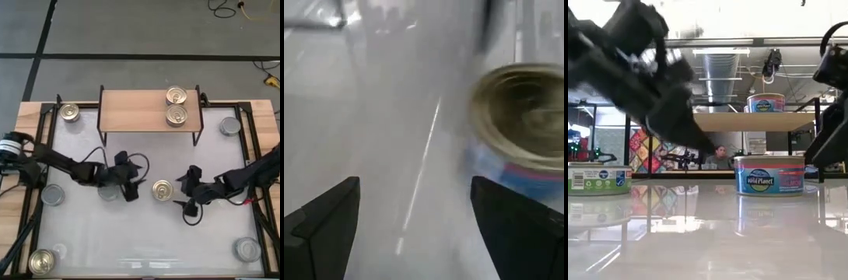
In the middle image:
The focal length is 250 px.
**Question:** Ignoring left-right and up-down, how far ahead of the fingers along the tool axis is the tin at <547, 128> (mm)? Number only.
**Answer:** 41

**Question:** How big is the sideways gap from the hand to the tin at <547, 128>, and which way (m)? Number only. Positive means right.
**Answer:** +0.077

